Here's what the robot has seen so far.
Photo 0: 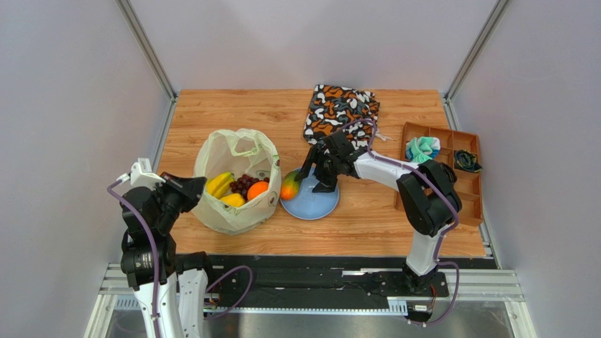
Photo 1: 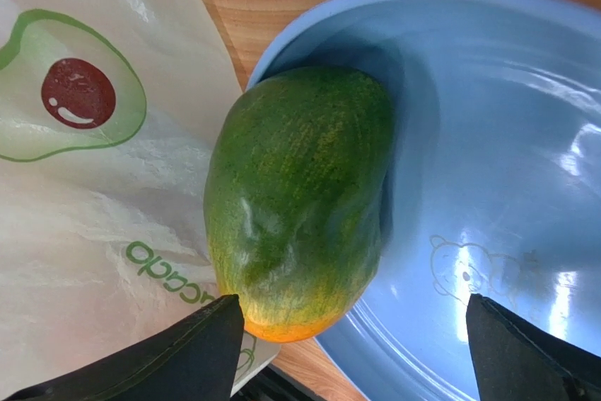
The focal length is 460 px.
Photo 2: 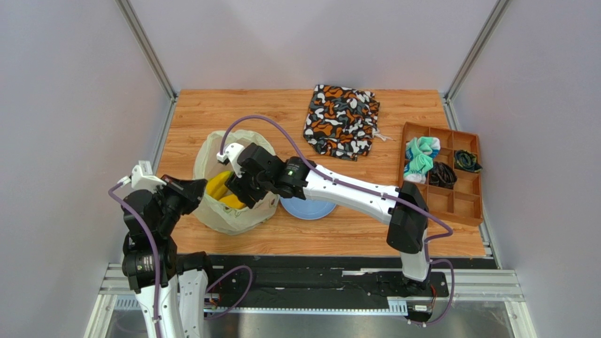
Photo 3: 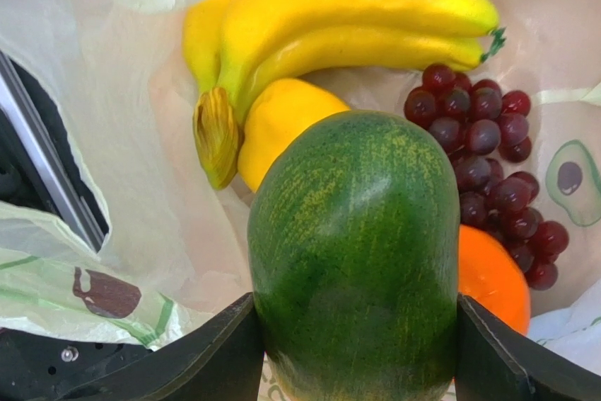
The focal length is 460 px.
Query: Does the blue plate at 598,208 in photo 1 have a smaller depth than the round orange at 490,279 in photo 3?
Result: Yes
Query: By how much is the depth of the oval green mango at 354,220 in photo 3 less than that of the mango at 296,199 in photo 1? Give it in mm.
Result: 25 mm
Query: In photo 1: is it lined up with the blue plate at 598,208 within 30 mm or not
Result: No
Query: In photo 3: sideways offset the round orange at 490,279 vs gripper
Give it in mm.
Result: Right: 61 mm
